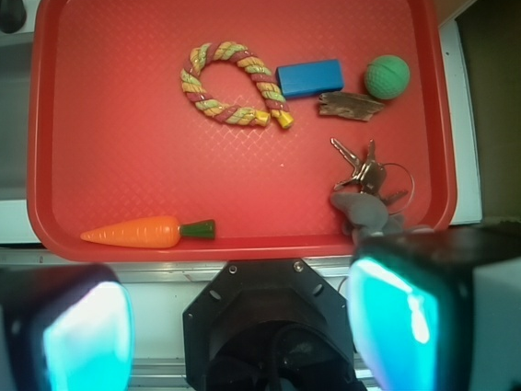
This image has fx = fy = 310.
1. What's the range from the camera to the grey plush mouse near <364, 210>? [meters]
Looks like 0.253 meters.
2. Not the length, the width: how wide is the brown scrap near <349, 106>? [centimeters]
Best guess: 2.4 centimeters.
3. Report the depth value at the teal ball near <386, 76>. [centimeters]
I'd say 27.5 centimeters.
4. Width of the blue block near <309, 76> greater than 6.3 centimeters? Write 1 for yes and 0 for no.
0
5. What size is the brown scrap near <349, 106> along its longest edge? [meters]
I'd put the brown scrap near <349, 106> at 0.062 meters.
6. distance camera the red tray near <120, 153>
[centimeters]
It's about 28.8 centimeters away.
